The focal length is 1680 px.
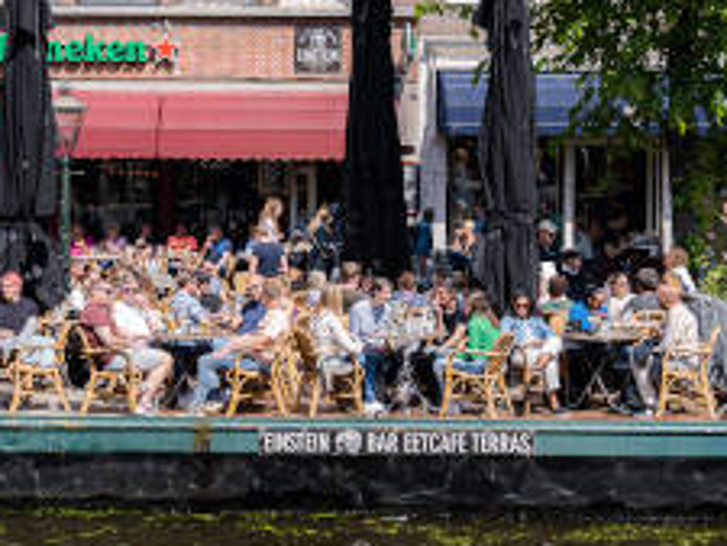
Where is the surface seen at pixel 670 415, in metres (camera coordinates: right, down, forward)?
(2.51, 1.16, 13.90)

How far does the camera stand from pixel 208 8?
26693mm

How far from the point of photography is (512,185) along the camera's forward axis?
1484 cm

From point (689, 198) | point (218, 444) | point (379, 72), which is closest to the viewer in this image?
point (218, 444)

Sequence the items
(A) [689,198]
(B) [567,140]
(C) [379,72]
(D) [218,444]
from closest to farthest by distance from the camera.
(D) [218,444] → (C) [379,72] → (A) [689,198] → (B) [567,140]

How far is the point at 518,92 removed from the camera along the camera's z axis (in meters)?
14.9

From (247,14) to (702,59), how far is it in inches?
331

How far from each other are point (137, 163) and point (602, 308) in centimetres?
1234

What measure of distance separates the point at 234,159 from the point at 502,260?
38.9 feet

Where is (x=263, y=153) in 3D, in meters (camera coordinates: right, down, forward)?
(-1.52, -1.81, 25.43)

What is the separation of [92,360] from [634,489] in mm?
4830

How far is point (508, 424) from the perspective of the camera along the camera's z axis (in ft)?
43.1

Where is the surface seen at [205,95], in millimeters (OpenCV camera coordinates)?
(-2515, -2823, 26629)

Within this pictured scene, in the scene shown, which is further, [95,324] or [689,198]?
[689,198]

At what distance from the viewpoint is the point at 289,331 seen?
45.5 feet

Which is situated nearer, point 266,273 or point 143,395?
point 143,395

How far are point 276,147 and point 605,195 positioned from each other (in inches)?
218

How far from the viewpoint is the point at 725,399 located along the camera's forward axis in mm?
14772

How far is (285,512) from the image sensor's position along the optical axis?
13.4 metres

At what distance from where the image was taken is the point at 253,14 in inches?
1050

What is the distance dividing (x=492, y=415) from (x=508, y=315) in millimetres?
1322

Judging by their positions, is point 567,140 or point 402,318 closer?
point 402,318

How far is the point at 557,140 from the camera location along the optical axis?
23.3 meters
